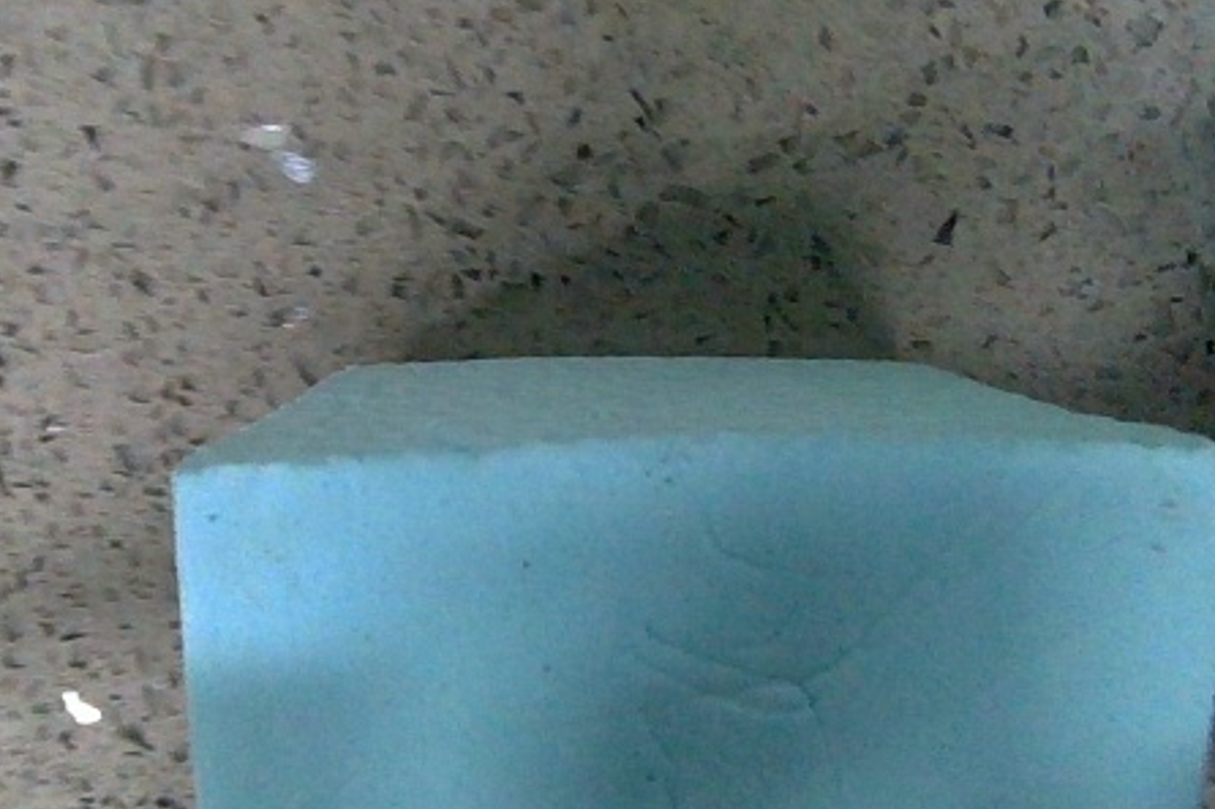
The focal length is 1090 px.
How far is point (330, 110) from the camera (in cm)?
11.1
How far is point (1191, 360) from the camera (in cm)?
10.8
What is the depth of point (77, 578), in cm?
12.1
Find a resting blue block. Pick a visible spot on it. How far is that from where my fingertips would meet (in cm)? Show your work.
Where the fingertips would meet: pixel (601, 695), depth ≈ 10.0 cm
Resting blue block: pixel (723, 725), depth ≈ 6.3 cm
Ahead = object depth − fingertip depth = 6.3 − 10.0 = -3.7 cm
Right of the fingertips ≈ 0.4 cm
Down from the fingertips ≈ -0.7 cm
Distance = √(ahead² + right² + down²) = √((-3.7)² + 0.4² + (-0.7)²) = 3.8 cm
